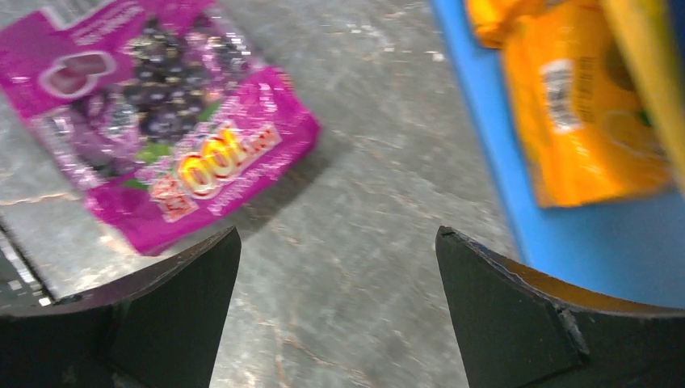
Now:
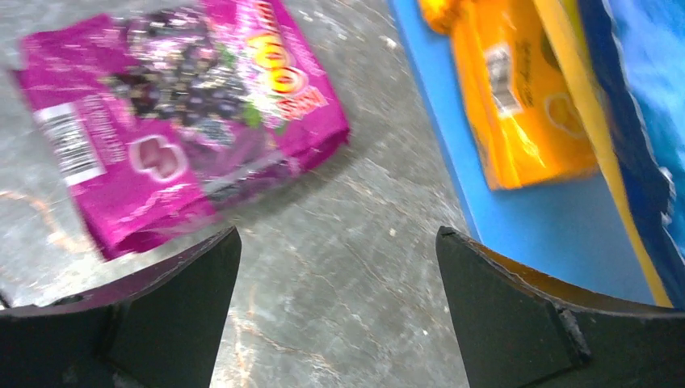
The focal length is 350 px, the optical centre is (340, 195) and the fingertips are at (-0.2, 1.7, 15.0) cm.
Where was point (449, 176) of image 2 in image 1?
[496, 192]
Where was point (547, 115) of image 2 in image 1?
[607, 132]
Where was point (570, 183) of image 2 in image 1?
[630, 204]
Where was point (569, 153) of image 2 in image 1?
[630, 172]
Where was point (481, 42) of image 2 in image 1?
[538, 57]
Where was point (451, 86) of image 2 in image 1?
[501, 101]
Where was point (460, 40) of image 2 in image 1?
[513, 55]
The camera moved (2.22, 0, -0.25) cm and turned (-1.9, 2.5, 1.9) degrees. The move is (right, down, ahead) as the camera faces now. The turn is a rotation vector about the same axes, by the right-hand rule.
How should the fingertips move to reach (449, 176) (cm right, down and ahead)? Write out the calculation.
In image 1: (496, 192)
Lens distortion: small
With the camera's turn undone = (496, 192) rotated by (1.9, -2.5, -1.9) degrees = (478, 176)
Parallax in x = 478 − 449 = 29 px
Pixels from centre = 478 − 340 = 138 px
Depth = (focal length × move right − pixels from centre × move ahead) ÷ parallax = (350 × 2.22 − 138 × (-0.25)) ÷ 29 = (777 − (-34.5)) ÷ 29 = 811.5 ÷ 29 = 28.0 cm
Right of the camera = (x − centre x) × depth ÷ focal length = (449 − 340) × 28.0 ÷ 350 = 8.7 cm
Down from the camera = (y − centre y) × depth ÷ focal length = (176 − 195) × 28.0 ÷ 350 = -1.5 cm
From the fingertips = (right, down, depth) − fingertips = (8.7, -1.5, 28.0) − (-0.2, 1.7, 15.0) = (8.9, -3.2, 13.0) cm
Between the fingers? no
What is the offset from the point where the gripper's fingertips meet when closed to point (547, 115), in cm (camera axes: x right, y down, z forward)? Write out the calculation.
In image 1: (607, 132)
Lens distortion: small
With the camera's turn undone = (607, 132) rotated by (1.9, -2.5, -1.9) degrees = (583, 114)
Parallax in x = 583 − 547 = 36 px
Pixels from centre = 583 − 340 = 243 px
Depth = (focal length × move right − pixels from centre × move ahead) ÷ parallax = (350 × 2.22 − 243 × (-0.25)) ÷ 36 = (777 − (-60.75)) ÷ 36 = 837.75 ÷ 36 = 23.3 cm
Right of the camera = (x − centre x) × depth ÷ focal length = (547 − 340) × 23.3 ÷ 350 = 13.8 cm
Down from the camera = (y − centre y) × depth ÷ focal length = (115 − 195) × 23.3 ÷ 350 = -5.3 cm
From the fingertips = (right, down, depth) − fingertips = (13.8, -5.3, 23.3) − (-0.2, 1.7, 15.0) = (14.0, -7.0, 8.3) cm
Between the fingers? no
